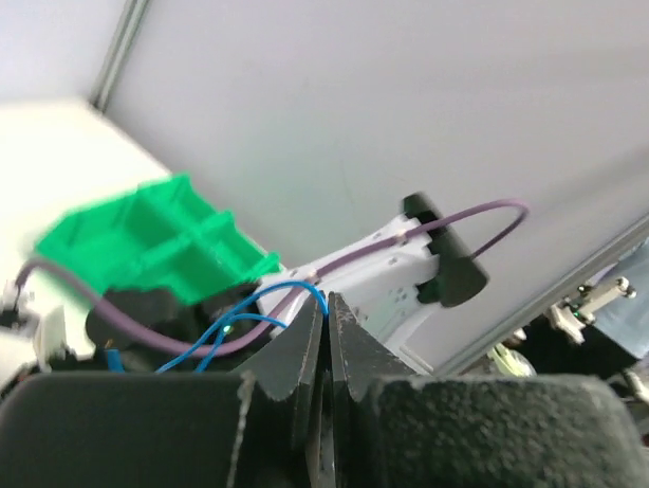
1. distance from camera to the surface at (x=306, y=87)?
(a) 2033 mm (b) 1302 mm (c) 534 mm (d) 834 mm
d
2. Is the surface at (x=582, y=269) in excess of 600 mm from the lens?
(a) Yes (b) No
a
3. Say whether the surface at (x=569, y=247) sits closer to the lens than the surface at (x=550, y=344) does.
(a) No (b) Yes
b
